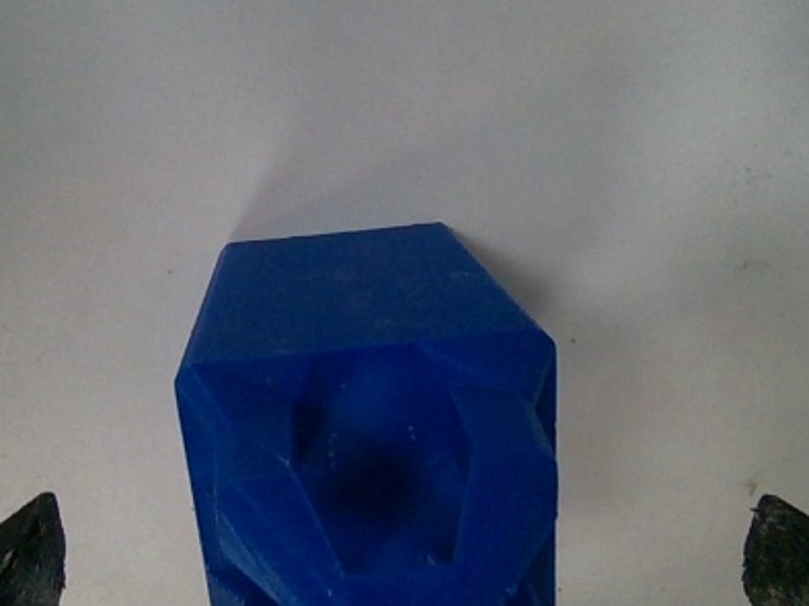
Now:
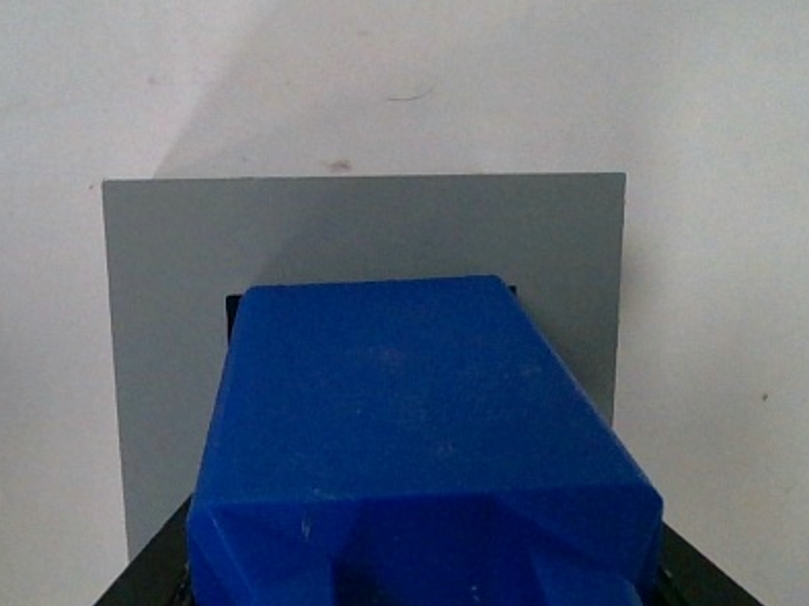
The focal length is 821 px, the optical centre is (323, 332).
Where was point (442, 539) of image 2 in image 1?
moved
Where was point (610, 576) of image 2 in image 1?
on the gripper
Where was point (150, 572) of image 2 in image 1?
on the gripper
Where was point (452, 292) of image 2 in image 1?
moved
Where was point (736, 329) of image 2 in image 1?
out of view
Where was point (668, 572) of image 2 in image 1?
on the gripper
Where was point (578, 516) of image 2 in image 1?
on the gripper
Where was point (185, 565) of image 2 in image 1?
on the gripper
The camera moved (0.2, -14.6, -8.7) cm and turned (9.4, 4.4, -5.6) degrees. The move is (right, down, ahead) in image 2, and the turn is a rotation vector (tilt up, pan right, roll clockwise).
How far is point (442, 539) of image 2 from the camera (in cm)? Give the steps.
Same point in image 1: it moved, so can't triangulate
Depth ≈ 7.2 cm
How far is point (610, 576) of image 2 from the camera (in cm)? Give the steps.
Same point in image 1: it moves with the camera, so can't triangulate
Depth ≈ 7.1 cm
